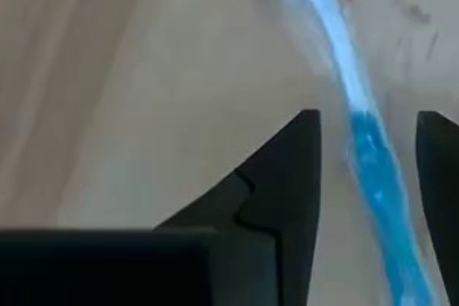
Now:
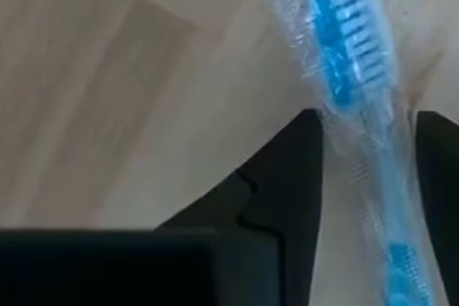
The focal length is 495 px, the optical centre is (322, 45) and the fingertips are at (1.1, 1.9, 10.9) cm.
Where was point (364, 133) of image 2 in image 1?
[312, 11]
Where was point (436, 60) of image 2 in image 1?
out of view
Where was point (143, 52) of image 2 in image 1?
out of view
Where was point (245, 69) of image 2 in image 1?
out of view
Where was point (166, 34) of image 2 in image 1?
out of view
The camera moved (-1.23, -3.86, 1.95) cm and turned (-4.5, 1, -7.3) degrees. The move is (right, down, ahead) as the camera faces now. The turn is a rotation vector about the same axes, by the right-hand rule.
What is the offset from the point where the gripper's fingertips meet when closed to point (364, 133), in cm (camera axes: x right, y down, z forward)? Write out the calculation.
In image 1: (312, 11)
Lens distortion: small
Corrected for the turn = (312, 11) rotated by (4.5, -1, 7.3) degrees = (310, -30)
Shift in y = -30 − 133 = -163 px
Pixels from centre = -30 − 45 = -75 px
Depth = (focal length × move down − pixels from centre × move ahead) ÷ shift = (495 × (-3.86) − (-75) × 1.95) ÷ (-163) = (-1910.7 − (-146.25)) ÷ (-163) = -1764.45 ÷ (-163) = 10.8 cm
Right of the camera = (x − centre x) × depth ÷ focal length = (364 − 322) × 10.8 ÷ 495 = 0.9 cm
Down from the camera = (y − centre y) × depth ÷ focal length = (133 − 45) × 10.8 ÷ 495 = 1.9 cm
From the fingertips = (right, down, depth) − fingertips = (0.9, 1.9, 10.8) − (1.1, 1.9, 10.9) = (-0.2, 0.0, -0.1) cm
Between the fingers? yes
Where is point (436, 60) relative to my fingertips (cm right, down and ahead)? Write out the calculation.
In image 1: out of view, so can't triangulate
Estimated depth ≈ 11.3 cm
Right of the camera = (x − centre x) × depth ÷ focal length = (436 − 322) × 11.3 ÷ 495 = 2.6 cm
Down from the camera = (y − centre y) × depth ÷ focal length = (60 − 45) × 11.3 ÷ 495 = 0.3 cm
From the fingertips = (right, down, depth) − fingertips = (2.6, 0.3, 11.3) − (1.1, 1.9, 10.9) = (1.5, -1.6, 0.4) cm
Between the fingers? maybe
